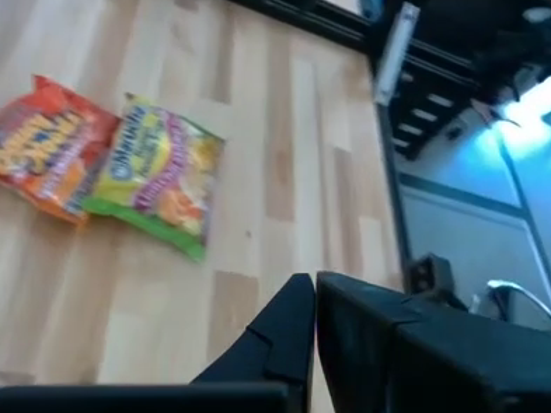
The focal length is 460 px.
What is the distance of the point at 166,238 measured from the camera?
0.420 meters

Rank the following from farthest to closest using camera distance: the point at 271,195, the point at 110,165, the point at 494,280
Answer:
the point at 494,280, the point at 271,195, the point at 110,165

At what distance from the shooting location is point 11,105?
0.402m

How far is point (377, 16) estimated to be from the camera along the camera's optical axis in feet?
2.512

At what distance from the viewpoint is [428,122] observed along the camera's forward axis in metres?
0.910

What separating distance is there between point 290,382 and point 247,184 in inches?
18.30

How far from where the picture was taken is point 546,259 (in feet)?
7.531

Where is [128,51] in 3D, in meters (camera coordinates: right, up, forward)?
(-0.179, 0.189, 0.552)

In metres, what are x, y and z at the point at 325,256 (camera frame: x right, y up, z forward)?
(0.056, -0.057, 0.510)

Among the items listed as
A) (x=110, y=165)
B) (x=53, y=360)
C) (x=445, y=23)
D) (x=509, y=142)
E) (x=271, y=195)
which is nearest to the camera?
(x=53, y=360)

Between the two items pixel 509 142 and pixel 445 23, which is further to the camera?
pixel 509 142

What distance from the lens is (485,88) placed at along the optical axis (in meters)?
0.870

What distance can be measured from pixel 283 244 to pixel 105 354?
0.699 feet

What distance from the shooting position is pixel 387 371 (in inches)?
2.45

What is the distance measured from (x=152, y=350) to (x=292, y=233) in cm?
20.1

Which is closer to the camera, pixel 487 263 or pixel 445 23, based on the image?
pixel 445 23

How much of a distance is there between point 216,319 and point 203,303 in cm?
1.9

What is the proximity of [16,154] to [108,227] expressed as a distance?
0.099 meters

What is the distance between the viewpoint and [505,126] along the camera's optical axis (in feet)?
9.517

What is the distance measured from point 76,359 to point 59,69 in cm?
31.7

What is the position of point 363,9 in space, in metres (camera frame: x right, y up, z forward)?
(0.163, 0.366, 0.848)

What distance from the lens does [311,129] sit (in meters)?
0.621

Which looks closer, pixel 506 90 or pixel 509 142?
pixel 506 90
